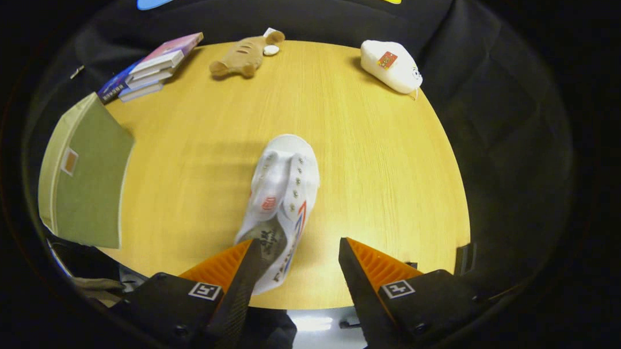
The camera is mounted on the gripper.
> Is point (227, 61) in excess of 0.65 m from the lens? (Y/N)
N
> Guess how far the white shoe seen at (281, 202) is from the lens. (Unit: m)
The depth is 0.197 m.
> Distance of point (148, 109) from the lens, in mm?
Its depth is about 317 mm.
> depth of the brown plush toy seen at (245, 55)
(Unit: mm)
It's roughly 346 mm from the lens.
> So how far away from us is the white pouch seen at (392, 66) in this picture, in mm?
That's 344 mm.
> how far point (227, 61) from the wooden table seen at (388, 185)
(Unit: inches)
About 18.1 in apart.
